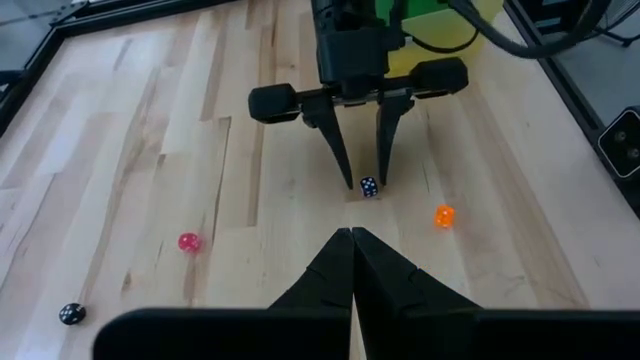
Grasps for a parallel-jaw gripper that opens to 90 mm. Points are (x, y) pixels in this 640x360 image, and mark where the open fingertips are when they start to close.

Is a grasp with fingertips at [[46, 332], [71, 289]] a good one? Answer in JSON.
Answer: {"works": false, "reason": "misses"}

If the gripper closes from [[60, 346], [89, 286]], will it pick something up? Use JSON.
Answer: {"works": true}

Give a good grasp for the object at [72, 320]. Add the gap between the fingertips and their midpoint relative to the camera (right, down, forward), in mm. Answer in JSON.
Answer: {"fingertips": [[57, 345], [92, 287]], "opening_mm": 52, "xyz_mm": [-227, 121, 294]}

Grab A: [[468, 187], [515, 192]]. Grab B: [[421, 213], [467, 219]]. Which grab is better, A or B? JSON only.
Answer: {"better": "B", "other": "misses"}

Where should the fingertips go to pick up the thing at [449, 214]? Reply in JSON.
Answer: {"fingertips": [[422, 212], [465, 225]]}

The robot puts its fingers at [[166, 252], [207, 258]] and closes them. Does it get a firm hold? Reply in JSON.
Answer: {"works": false, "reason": "slips"}

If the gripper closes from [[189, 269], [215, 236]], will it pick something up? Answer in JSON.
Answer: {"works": false, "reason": "misses"}

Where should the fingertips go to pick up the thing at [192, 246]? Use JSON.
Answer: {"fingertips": [[177, 260], [204, 228]]}

